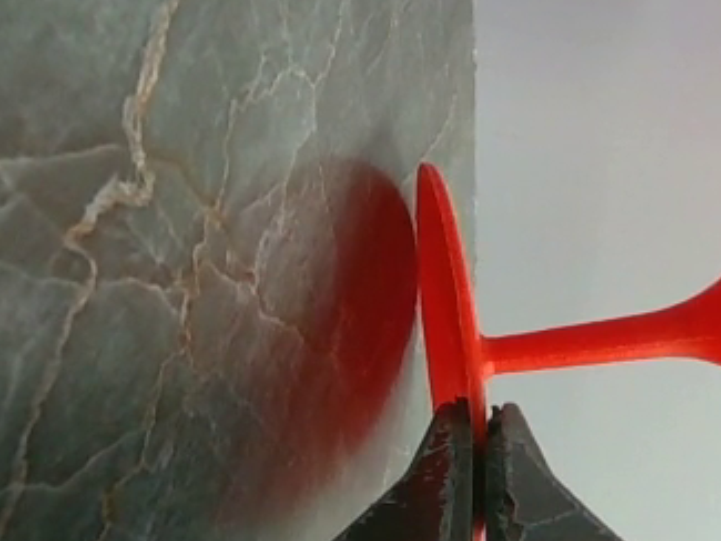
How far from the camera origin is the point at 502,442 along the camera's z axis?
0.12m

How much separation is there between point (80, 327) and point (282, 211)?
46 mm

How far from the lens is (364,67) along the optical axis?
149mm

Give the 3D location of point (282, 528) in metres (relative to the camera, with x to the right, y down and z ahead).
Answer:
(-0.011, 0.038, 0.129)

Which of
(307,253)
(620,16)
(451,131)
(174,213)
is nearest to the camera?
(174,213)

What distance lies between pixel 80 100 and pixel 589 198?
332 mm

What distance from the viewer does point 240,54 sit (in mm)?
104

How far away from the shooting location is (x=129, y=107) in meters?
0.08

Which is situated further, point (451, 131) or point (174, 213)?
point (451, 131)

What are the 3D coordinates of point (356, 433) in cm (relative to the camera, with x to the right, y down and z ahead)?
(-0.1, 3.0, 16.2)

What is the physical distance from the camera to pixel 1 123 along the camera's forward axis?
0.07 m

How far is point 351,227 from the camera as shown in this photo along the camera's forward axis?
0.490 feet

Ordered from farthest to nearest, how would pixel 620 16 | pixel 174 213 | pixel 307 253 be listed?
pixel 620 16 → pixel 307 253 → pixel 174 213

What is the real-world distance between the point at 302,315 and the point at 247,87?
0.04m

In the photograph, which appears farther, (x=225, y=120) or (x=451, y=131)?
(x=451, y=131)

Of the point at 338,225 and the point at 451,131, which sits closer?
the point at 338,225

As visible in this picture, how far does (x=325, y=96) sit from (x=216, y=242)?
3.9 centimetres

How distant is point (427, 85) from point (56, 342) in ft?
0.43

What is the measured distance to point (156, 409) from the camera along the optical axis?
0.09 m

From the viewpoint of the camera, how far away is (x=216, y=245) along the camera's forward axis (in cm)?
10.2

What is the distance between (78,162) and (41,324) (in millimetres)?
14

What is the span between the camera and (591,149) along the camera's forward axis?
37.6cm

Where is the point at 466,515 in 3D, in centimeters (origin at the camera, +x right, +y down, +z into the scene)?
(1.2, 2.7, 9.4)
